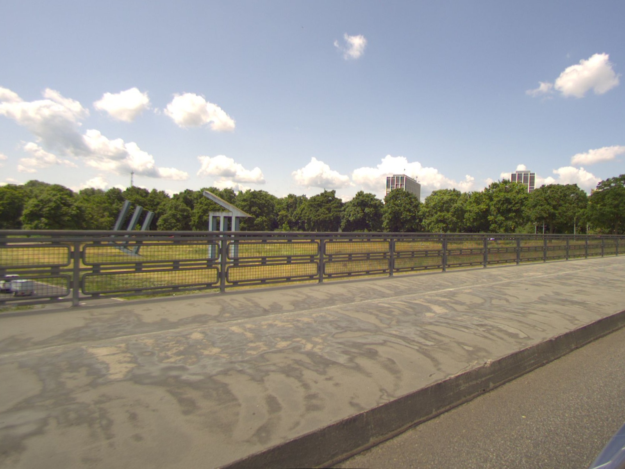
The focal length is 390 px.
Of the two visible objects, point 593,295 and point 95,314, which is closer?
point 593,295

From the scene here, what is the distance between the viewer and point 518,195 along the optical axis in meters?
73.3

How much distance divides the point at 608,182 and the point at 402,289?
66266 millimetres

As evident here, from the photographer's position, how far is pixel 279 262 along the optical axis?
7.53 meters

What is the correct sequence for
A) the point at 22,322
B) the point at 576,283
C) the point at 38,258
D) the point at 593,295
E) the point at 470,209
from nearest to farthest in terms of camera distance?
the point at 38,258 → the point at 593,295 → the point at 576,283 → the point at 22,322 → the point at 470,209

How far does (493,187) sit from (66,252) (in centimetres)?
8373

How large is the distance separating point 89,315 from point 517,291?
114 ft

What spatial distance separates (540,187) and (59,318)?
245 feet

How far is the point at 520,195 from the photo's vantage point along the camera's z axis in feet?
240

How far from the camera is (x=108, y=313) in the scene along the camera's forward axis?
3415cm

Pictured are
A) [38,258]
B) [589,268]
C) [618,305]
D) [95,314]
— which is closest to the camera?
[38,258]

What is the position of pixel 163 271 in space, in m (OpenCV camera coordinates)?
(-2.37, 0.57, 6.31)

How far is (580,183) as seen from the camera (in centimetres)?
6704

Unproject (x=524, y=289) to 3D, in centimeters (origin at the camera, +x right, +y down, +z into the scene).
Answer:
(444, 111, 797)

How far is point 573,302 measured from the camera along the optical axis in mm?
6762

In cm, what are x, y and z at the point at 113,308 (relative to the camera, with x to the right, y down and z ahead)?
(-1830, 653, 3656)

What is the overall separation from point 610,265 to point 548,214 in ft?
197

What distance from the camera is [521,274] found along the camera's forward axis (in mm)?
10441

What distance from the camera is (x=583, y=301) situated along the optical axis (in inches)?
271

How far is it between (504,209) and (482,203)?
5.58 metres

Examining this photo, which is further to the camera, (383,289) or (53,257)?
(383,289)

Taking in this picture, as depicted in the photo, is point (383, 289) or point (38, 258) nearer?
point (38, 258)

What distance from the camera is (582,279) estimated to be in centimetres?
969
